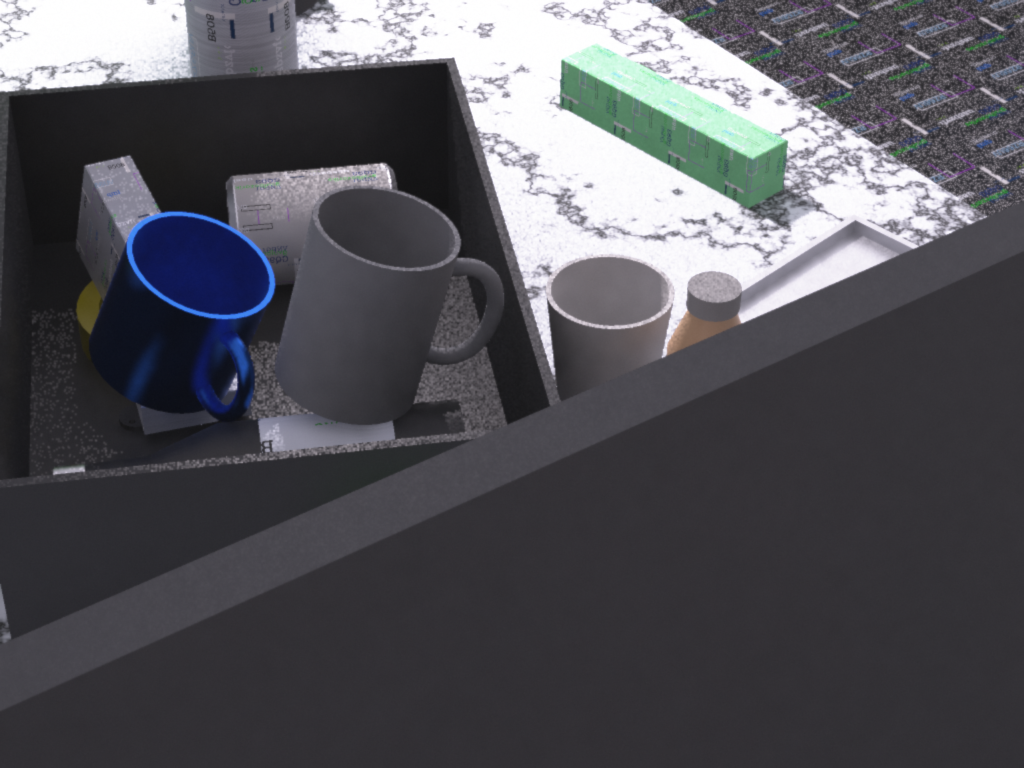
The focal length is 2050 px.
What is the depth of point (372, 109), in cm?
138.3
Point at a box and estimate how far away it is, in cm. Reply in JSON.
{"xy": [674, 124], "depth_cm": 147.2}
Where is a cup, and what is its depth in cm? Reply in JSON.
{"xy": [607, 303], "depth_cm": 123.8}
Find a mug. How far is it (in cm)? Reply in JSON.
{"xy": [373, 308], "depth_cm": 109.9}
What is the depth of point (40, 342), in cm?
131.6
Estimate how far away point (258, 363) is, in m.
1.300
